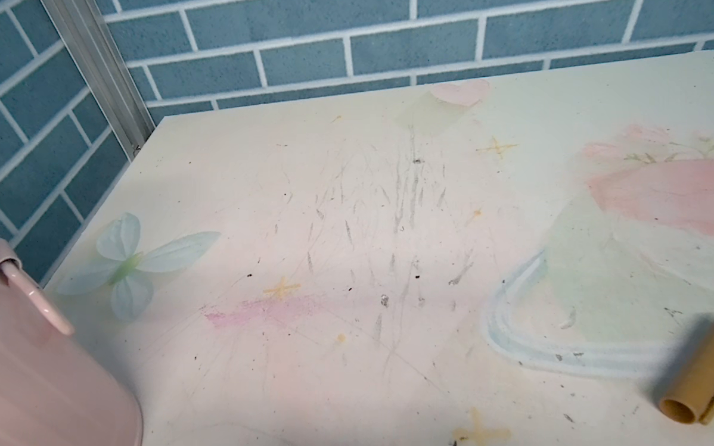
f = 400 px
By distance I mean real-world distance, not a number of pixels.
The distance of the point at (576,150) from the point at (638,365) is about 17 centimeters.
Relative to the camera, the point at (236,267) sits at a depth of 26 centimeters.
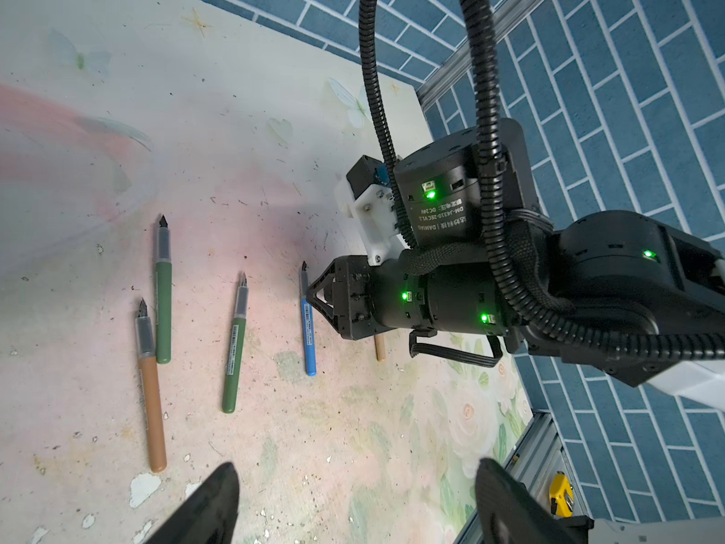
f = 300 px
The distance of the point at (581,15) from the point at (228,110) is about 58 centimeters.
Relative to the camera, the point at (581,15) sits at a depth of 53 centimeters.
